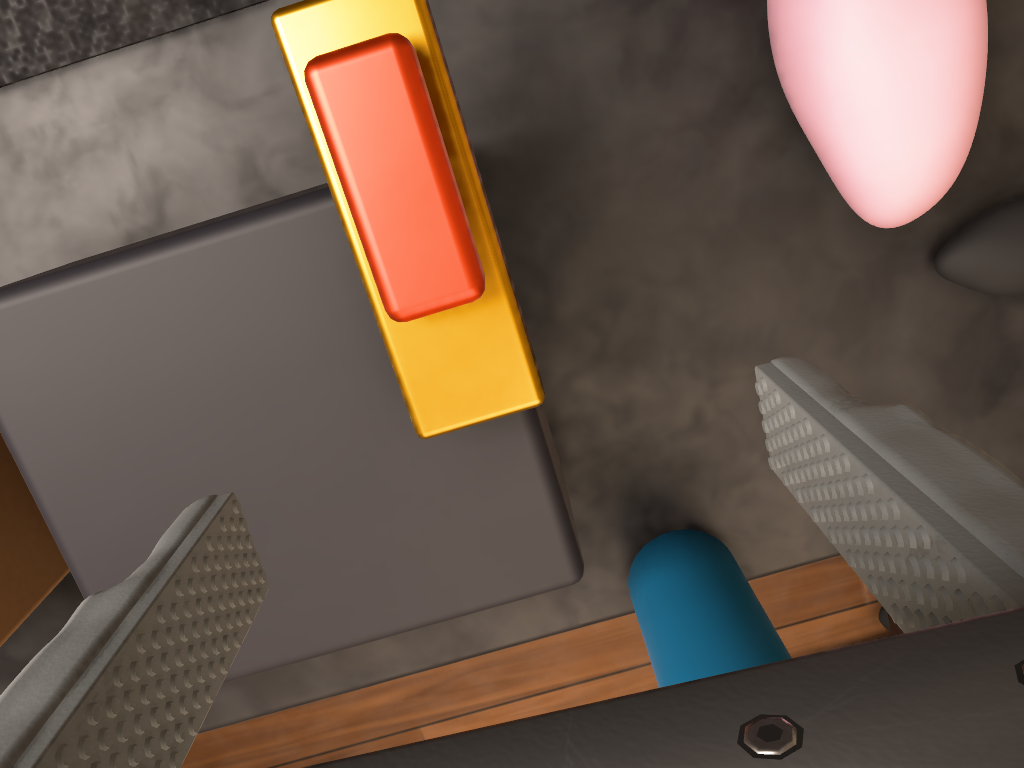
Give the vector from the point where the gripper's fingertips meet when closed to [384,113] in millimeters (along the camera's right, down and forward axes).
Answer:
(-39, -106, 91)

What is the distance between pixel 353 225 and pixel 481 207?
0.046m

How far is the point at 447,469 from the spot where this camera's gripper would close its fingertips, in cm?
19.2

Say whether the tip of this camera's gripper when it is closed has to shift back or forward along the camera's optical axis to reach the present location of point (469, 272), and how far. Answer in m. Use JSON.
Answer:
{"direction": "forward", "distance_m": 0.107}

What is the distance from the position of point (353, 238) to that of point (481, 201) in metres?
0.047

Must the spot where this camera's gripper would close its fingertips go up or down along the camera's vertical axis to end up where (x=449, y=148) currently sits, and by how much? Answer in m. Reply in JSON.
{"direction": "up", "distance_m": 0.102}

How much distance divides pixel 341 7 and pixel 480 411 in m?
0.148

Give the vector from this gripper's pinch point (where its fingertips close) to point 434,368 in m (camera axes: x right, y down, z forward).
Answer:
(-0.027, -0.026, 0.140)

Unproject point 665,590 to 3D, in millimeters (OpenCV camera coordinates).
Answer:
(82, 110, 464)

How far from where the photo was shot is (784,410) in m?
0.160

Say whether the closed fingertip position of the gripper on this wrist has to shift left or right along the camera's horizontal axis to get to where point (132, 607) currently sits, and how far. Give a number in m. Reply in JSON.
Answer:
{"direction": "left", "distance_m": 0.059}

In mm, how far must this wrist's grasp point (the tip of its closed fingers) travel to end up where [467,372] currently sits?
144

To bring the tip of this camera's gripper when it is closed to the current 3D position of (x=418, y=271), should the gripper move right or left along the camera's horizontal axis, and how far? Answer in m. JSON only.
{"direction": "left", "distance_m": 0.029}

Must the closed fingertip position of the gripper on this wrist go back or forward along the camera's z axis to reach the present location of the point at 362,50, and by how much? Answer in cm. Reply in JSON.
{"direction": "forward", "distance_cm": 8.6}

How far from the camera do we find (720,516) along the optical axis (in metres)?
0.517

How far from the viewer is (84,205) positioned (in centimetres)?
45.4

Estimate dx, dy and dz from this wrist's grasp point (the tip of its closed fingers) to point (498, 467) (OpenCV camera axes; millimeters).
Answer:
(-4, 16, 190)

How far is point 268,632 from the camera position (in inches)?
15.51

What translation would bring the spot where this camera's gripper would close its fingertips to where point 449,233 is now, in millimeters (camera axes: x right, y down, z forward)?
(-19, -70, 103)

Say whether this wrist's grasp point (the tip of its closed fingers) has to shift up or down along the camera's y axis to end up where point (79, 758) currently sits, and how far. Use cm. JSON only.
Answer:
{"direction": "down", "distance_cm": 2.8}
